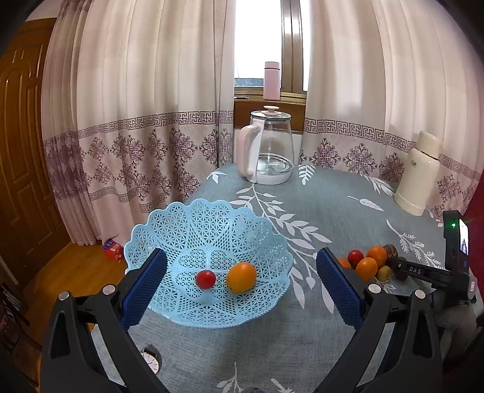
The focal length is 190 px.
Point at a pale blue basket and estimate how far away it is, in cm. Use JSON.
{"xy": [169, 223], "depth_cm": 28.2}
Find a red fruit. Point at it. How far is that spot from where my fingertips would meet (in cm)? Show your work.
Where the fingertips would meet: pixel (239, 246), depth ≈ 13.1 cm
Red fruit: pixel (205, 278), depth ≈ 21.5 cm
Ahead = object depth - fingertip depth = 21.5 - 13.1 = 8.4 cm
Right of the fingertips ≈ -4.3 cm
Down from the fingertips ≈ 6.6 cm
Distance = √(ahead² + right² + down²) = √(8.4² + (-4.3)² + 6.6²) = 11.5 cm
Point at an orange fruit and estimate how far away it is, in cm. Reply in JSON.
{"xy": [241, 277], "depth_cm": 21.8}
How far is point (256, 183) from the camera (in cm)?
52.2
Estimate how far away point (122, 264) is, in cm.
105.5
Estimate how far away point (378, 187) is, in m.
0.504
